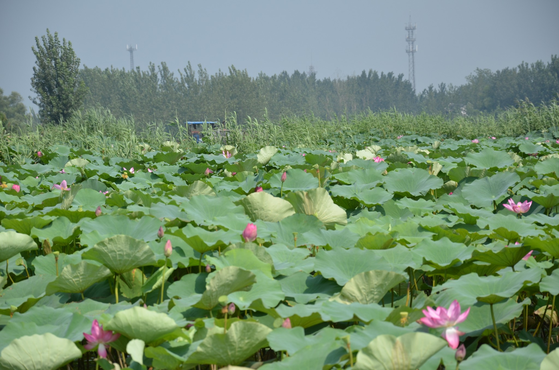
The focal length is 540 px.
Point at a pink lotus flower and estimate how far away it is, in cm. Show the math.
Location: (446, 321)
Edges: (427, 307), (463, 334)
Apparent span = √((463 - 427)² + (334 - 307)²) = 45 px
Actual span ≈ 20.0 cm
Depth = focal length · actual span / apparent span = 540 · 20.0 / 45 = 240.0 cm
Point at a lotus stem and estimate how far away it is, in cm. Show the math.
Location: (550, 323)
Edges: (547, 352), (554, 295)
Apparent span = √((554 - 547)² + (352 - 295)²) = 57 px
Actual span ≈ 30.4 cm
Depth = focal length · actual span / apparent span = 540 · 30.4 / 57 = 288.0 cm
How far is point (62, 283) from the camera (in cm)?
290.3
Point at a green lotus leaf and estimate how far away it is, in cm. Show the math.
Location: (121, 253)
Edges: (84, 252), (154, 255)
Apparent span = √((154 - 84)² + (255 - 252)²) = 70 px
Actual span ≈ 37.2 cm
Depth = focal length · actual span / apparent span = 540 · 37.2 / 70 = 287.0 cm
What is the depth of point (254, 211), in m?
4.047
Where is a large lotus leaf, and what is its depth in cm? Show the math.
Location: (484, 288)
Edges: (434, 293), (540, 278)
Apparent span = √((540 - 434)² + (293 - 278)²) = 107 px
Actual span ≈ 54.9 cm
Depth = focal length · actual span / apparent span = 540 · 54.9 / 107 = 277.1 cm
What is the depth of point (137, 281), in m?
3.128
